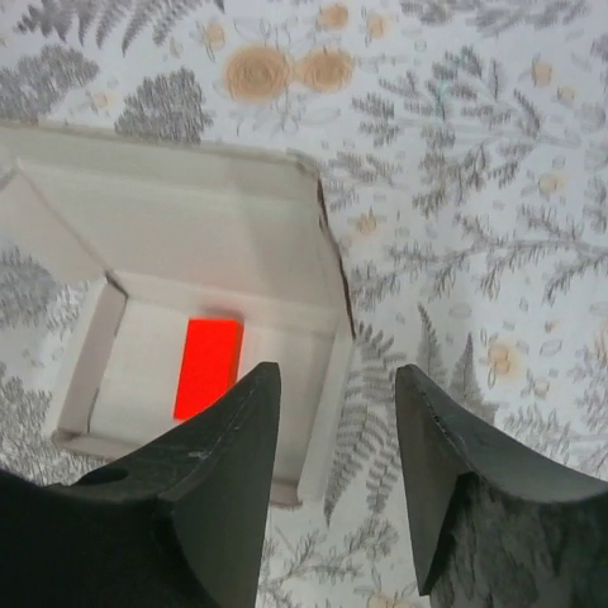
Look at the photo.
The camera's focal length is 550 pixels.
Move the red block @ 205,379, not the camera: which way, horizontally, gets it centred in the image? right
Is the white paper box @ 183,224 to the left of the parallel jaws? (Y/N) Y
In the image, is the red block @ 205,379 up or down from the white paper box @ 183,224? down
Moving the gripper 4 centimetres ahead, are its fingertips left short of the red block @ 205,379? (Y/N) Y
